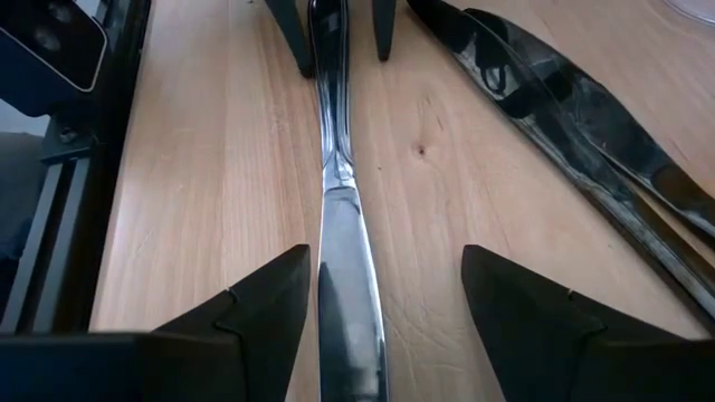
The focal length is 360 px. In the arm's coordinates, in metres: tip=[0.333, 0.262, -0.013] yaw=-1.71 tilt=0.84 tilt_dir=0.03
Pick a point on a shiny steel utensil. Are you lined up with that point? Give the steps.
Shiny steel utensil: at (351, 333)
Spot straight below the gripper: (392, 266)
Error right in the picture ≈ -0.011 m
Error up in the picture ≈ -0.021 m
Picture right, in the arm's axes = (cos(yaw), sin(yaw)) = (cos(-1.71), sin(-1.71)) = (-0.139, -0.990)
Picture up, in the arm's axes = (-sin(yaw), cos(yaw)) = (0.990, -0.139)
Move = error right × picture right + error up × picture up = -0.011 × (-0.139, -0.990) + (-0.021) × (0.990, -0.139) = (-0.019, 0.014) m
New position = tip + move = (0.333, 0.262) + (-0.019, 0.014) = (0.314, 0.276) m
Length of the move = √((-0.019)² + 0.014²) = 0.024 m
Lined up (within 0.02 m)? 0.024 ≥ 0.02, so no
